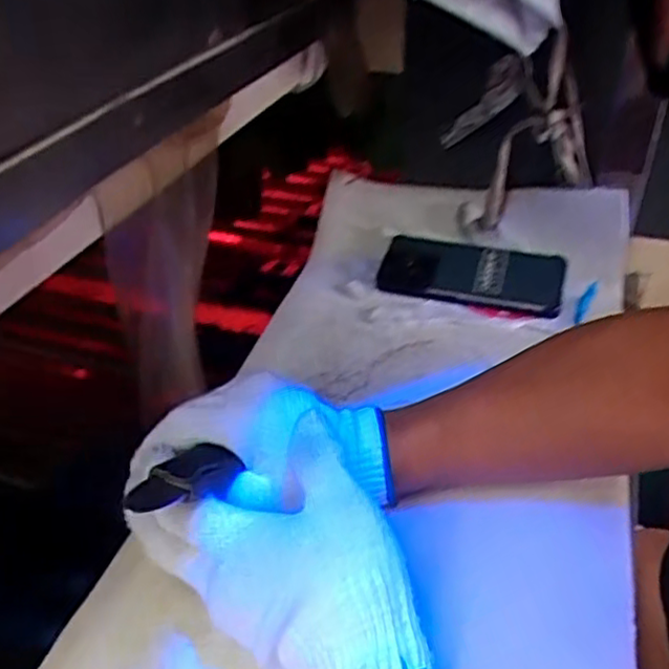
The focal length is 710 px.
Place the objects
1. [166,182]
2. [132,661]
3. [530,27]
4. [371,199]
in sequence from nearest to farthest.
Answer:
1. [132,661]
2. [166,182]
3. [530,27]
4. [371,199]

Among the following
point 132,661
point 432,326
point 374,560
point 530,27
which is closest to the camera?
point 374,560

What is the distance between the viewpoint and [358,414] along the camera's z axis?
468 millimetres

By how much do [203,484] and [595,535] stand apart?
253 millimetres

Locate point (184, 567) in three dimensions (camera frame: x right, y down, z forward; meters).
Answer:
(-0.077, 0.120, 0.366)

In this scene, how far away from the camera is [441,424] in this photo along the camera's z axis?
44.8 cm

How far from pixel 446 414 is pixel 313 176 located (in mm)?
572

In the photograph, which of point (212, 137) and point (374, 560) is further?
point (212, 137)

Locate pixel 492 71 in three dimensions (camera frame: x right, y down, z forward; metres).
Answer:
(0.132, -0.220, 0.596)

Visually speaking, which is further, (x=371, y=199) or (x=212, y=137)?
(x=371, y=199)

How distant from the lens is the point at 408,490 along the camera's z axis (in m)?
0.455

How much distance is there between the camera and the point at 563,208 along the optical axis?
2.153 ft

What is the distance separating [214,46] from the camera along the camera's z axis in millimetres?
447

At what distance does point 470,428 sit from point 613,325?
109 mm

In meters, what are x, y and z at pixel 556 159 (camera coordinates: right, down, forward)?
(0.196, -0.154, 0.628)

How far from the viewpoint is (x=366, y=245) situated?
2.300 ft

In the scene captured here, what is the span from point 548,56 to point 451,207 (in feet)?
0.629

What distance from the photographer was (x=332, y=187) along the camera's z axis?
29.57 inches

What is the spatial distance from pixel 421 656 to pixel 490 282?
389mm

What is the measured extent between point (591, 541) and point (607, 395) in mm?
95

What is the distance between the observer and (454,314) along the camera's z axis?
2.072 ft

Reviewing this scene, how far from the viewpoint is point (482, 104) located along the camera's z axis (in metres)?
0.636

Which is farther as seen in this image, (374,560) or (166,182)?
(166,182)
